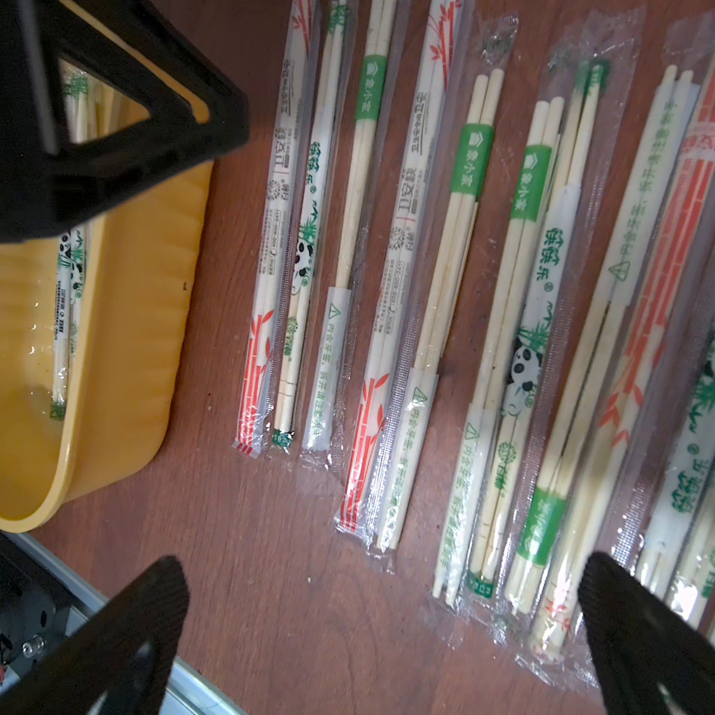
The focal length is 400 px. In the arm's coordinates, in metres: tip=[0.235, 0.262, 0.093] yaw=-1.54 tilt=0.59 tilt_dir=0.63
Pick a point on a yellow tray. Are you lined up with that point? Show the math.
Yellow tray: at (13, 460)
Going straight down, the gripper lands at: (457, 486)
Error right in the picture ≈ -0.265 m
Error up in the picture ≈ -0.009 m (measured parallel to the ground, though from here the point appears above the landing spot)
Picture right, in the arm's axes = (cos(yaw), sin(yaw)) = (cos(-1.54), sin(-1.54)) = (0.031, -1.000)
Picture up, in the arm's axes = (-sin(yaw), cos(yaw)) = (1.000, 0.031)
Move = error right × picture right + error up × picture up = -0.265 × (0.031, -1.000) + (-0.009) × (1.000, 0.031) = (-0.017, 0.265) m
Goal = tip + move = (0.235, 0.262) + (-0.017, 0.265) = (0.218, 0.527) m
Length of the move = √((-0.017)² + 0.265²) = 0.266 m
Lined up (within 0.02 m)? 0.266 ≥ 0.02, so no
